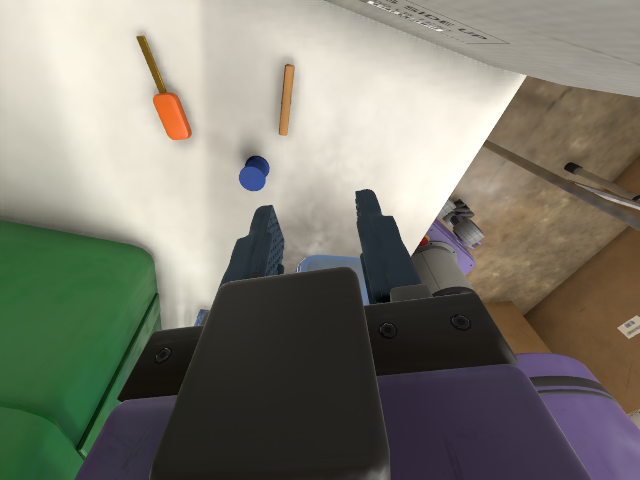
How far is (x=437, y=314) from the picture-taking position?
0.068m

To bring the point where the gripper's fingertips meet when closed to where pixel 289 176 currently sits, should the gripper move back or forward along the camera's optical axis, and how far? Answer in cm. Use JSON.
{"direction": "forward", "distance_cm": 20.1}

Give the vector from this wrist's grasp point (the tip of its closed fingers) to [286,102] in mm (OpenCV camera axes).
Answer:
(-36, -140, 137)

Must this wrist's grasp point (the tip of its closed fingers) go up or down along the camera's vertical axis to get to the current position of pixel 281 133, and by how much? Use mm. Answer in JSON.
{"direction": "up", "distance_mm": 114}

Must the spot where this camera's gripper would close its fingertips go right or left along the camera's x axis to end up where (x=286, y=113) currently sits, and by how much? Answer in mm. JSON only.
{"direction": "left", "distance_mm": 37}

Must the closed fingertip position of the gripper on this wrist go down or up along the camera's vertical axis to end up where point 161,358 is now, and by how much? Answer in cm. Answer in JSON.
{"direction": "down", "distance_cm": 4.5}

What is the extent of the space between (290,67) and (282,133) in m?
0.067

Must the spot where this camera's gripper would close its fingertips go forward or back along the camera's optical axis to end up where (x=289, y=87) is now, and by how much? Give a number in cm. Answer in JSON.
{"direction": "forward", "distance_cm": 12.8}

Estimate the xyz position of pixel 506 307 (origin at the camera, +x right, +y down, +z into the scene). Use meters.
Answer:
(1.129, 0.409, 1.594)

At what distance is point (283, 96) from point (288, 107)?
12 mm

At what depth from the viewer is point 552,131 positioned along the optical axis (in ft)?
3.383

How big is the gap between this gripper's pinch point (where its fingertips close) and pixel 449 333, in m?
0.106

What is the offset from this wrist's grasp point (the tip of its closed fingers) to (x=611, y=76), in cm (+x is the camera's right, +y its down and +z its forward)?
(18.1, -8.7, 0.5)

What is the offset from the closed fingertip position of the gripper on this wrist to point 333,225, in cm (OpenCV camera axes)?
(2.2, -0.9, 25.1)

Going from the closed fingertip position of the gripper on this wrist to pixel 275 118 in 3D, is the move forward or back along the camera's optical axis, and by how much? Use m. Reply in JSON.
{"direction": "forward", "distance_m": 0.157}

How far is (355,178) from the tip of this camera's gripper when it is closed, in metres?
0.223

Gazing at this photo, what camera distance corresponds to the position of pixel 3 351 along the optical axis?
9.83 inches

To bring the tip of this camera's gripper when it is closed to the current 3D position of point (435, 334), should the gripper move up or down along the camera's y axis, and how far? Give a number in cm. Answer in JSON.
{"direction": "down", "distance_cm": 3.6}

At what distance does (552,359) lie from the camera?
0.446 metres
